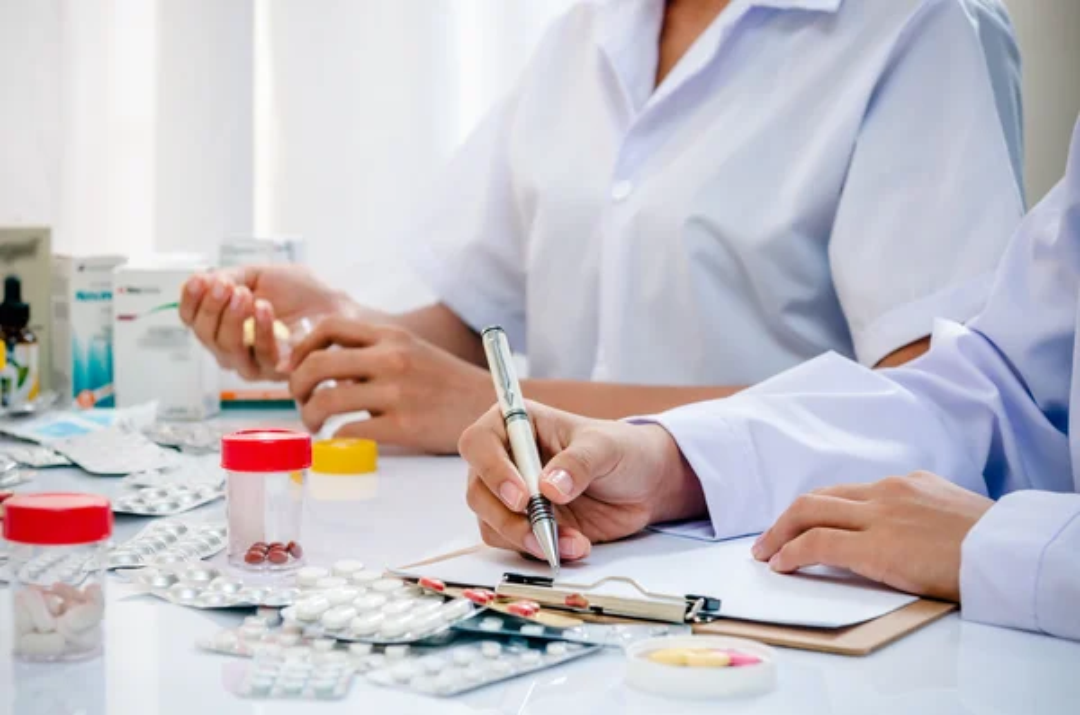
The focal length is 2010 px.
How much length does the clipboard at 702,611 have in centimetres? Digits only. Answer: 27.7
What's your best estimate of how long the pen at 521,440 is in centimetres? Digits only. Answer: 14.2
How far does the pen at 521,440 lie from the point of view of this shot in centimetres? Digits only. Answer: 112.0
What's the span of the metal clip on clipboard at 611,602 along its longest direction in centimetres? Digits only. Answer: 11.1
